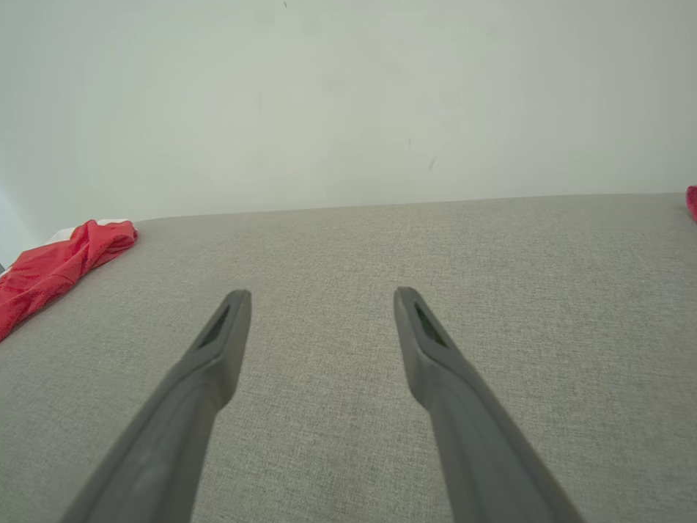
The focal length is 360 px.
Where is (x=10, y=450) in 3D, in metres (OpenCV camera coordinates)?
(-0.247, 0.137, 0.232)

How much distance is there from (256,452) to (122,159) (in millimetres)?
768

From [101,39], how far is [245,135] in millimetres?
303

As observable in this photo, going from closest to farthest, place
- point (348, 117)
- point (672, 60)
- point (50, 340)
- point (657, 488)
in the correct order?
point (657, 488) < point (50, 340) < point (672, 60) < point (348, 117)

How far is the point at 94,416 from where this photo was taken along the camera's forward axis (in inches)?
9.38

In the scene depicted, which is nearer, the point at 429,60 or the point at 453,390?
the point at 453,390

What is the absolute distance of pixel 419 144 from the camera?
0.56m

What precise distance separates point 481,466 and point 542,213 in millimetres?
347

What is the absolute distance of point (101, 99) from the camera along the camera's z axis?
27.00 inches

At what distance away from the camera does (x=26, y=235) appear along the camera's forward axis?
100.9 centimetres

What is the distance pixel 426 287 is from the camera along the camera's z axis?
277 millimetres

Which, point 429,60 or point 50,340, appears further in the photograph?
point 429,60

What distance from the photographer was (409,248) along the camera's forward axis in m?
0.33

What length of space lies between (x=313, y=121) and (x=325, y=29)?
0.12m

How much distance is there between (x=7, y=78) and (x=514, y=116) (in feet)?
3.24

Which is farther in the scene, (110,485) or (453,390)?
(453,390)

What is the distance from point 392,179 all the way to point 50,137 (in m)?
0.77

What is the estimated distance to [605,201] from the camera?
35.9 cm

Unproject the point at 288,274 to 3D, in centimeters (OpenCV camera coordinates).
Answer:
(-5.6, 1.2, 32.9)

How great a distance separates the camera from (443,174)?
22.42 inches

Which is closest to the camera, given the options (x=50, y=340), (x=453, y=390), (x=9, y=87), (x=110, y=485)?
(x=110, y=485)

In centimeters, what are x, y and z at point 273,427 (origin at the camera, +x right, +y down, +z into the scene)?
(-4.5, 9.8, 20.4)

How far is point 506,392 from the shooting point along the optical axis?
0.19 metres
